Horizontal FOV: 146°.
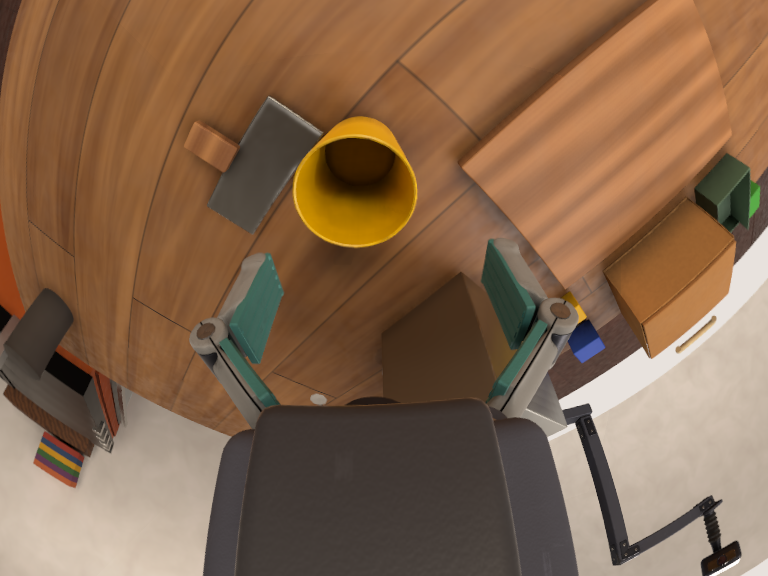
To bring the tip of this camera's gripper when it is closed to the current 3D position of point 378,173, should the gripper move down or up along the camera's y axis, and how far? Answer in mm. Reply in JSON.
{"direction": "up", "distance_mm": 89}

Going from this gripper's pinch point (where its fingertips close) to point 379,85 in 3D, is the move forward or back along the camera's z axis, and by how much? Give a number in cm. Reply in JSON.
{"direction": "forward", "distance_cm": 7.0}

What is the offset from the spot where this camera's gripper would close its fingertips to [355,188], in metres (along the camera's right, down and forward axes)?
(-0.023, -0.076, 0.117)

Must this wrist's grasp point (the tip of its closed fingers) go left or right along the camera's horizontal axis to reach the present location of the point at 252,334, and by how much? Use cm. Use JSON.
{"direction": "left", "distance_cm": 4.8}

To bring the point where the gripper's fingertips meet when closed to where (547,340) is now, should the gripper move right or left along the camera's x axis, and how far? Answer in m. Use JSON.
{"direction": "right", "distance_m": 0.053}

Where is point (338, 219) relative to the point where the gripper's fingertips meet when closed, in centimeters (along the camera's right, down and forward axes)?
(-3.1, -3.9, 7.5)

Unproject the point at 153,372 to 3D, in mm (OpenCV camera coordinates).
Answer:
(-481, 176, 485)

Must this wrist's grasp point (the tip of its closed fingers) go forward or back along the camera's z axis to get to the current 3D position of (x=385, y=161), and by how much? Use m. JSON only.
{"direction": "forward", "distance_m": 0.107}

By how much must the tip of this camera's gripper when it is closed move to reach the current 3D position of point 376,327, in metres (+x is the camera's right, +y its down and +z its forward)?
(-0.008, 0.062, 0.259)

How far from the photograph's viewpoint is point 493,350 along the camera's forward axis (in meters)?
0.261

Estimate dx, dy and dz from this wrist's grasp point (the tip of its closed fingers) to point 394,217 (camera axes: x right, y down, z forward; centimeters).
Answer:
(0.9, -3.7, 6.2)

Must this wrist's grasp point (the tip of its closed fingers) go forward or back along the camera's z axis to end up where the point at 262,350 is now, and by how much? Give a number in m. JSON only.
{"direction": "back", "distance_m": 0.023}

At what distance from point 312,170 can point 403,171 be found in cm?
6.5

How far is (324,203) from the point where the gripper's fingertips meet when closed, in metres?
0.101

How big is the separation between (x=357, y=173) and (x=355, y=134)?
0.105 m

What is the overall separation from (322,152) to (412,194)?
0.323 feet

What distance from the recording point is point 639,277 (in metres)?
0.289

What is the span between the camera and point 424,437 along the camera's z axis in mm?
32

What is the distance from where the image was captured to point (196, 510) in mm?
1611

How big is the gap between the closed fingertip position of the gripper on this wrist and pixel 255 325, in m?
0.060
